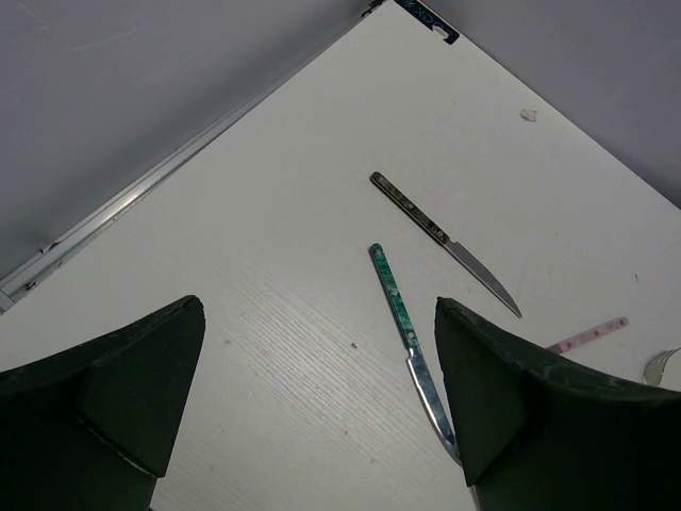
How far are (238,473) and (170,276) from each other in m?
0.184

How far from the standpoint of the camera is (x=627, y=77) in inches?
21.54

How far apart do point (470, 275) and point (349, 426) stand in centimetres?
21.8

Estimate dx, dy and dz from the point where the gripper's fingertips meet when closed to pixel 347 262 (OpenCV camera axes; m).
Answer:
(0.021, -0.014, 0.292)

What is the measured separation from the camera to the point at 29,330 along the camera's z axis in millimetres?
347

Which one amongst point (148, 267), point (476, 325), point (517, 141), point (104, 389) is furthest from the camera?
point (517, 141)

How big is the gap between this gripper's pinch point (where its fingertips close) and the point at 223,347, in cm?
25.7

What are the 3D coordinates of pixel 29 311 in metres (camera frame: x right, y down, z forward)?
(-0.258, 0.044, 0.352)

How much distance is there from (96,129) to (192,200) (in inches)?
4.09

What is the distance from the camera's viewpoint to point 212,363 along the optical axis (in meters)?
0.373

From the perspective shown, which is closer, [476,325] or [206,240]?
[476,325]

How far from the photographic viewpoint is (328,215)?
17.95 inches

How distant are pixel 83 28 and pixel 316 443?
371mm

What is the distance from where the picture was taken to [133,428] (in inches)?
3.90

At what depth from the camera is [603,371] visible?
1.572 ft

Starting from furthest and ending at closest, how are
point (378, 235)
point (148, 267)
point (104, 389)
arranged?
point (378, 235) > point (148, 267) > point (104, 389)

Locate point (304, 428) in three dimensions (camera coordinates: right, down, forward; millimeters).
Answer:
(-25, 151, 373)

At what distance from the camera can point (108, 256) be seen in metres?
0.383

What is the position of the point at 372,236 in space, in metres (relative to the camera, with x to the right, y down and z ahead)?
(0.045, -0.025, 0.461)

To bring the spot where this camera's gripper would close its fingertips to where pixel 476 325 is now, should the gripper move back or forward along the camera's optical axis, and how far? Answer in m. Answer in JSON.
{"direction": "back", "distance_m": 0.039}

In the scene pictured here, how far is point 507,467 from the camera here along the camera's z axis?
0.281 feet

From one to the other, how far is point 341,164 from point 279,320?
198 millimetres

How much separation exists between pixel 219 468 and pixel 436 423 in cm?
20.4

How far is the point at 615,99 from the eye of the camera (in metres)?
0.573

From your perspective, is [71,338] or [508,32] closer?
[71,338]

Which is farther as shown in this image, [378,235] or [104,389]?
[378,235]

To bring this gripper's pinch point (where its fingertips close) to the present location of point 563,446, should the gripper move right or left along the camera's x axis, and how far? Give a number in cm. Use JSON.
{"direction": "right", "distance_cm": 4.1}
